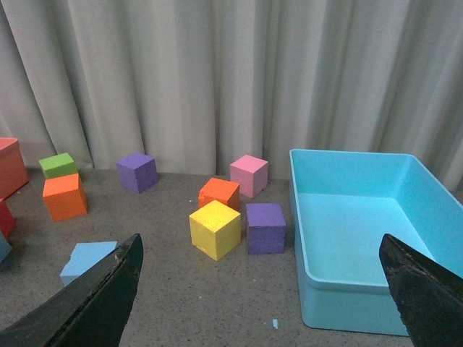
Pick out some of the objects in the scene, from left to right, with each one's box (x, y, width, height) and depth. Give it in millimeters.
orange cube: [0, 137, 29, 62], 625 mm
gray curtain: [0, 0, 463, 189], 587 mm
light blue cube: [0, 231, 12, 31], 469 mm
red cube: [0, 199, 16, 41], 507 mm
green cube: [39, 153, 39, 26], 611 mm
orange cube: [43, 174, 45, 47], 527 mm
light blue cube: [60, 241, 56, 45], 381 mm
purple cube: [116, 153, 42, 40], 602 mm
yellow cube: [190, 200, 51, 61], 432 mm
orange cube: [198, 178, 41, 33], 513 mm
pink cube: [230, 155, 38, 43], 583 mm
purple cube: [246, 203, 40, 51], 440 mm
light blue plastic bin: [290, 150, 173, 185], 588 mm

